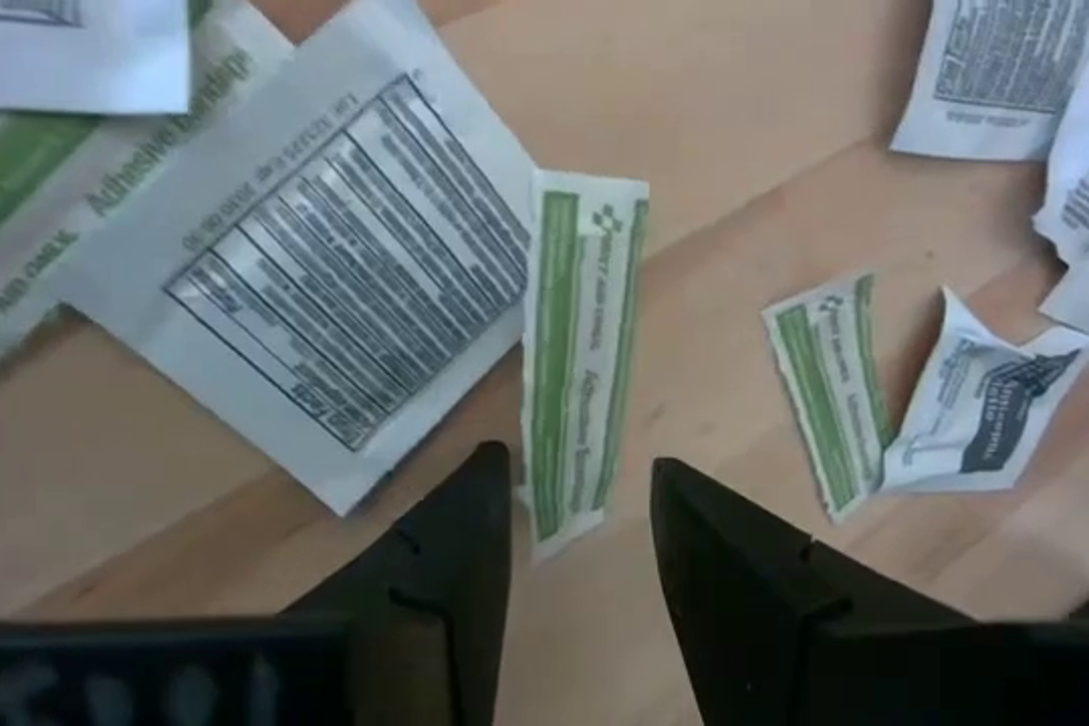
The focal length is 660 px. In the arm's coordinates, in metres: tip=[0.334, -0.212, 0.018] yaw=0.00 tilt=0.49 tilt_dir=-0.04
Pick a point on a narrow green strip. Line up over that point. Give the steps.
Narrow green strip: at (868, 281)
Going straight down, the gripper lands at: (573, 471)
Offset right in the picture ≈ 0.067 m
Offset up in the picture ≈ 0.027 m
Picture right, in the arm's axes = (cos(yaw), sin(yaw)) = (cos(0.00), sin(0.00)) = (1.000, 0.000)
Picture up, in the arm's axes = (-sin(yaw), cos(yaw)) = (0.000, 1.000)
Move = offset right · picture right + offset up · picture up = 0.067 · (1.000, 0.000) + 0.027 · (0.000, 1.000) = (0.067, 0.027) m
New position = tip + move = (0.334, -0.212) + (0.067, 0.027) = (0.401, -0.185) m
Distance to move = √(0.067² + 0.027²) = 0.072 m
Already lined up (within 0.02 m)? 0.072 ≥ 0.02, so no
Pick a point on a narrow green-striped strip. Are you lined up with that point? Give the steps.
Narrow green-striped strip: at (557, 245)
Going straight down, the gripper lands at: (573, 471)
Offset right in the picture ≈ -0.003 m
Offset up in the picture ≈ 0.040 m
Picture right, in the arm's axes = (cos(yaw), sin(yaw)) = (cos(0.00), sin(0.00)) = (1.000, 0.000)
Picture up, in the arm's axes = (-sin(yaw), cos(yaw)) = (0.000, 1.000)
Move = offset right · picture right + offset up · picture up = -0.003 · (1.000, 0.000) + 0.040 · (0.000, 1.000) = (-0.003, 0.040) m
New position = tip + move = (0.334, -0.212) + (-0.003, 0.040) = (0.331, -0.172) m
Distance to move = √((-0.003)² + 0.040²) = 0.040 m
Lined up (within 0.02 m)? 0.040 ≥ 0.02, so no
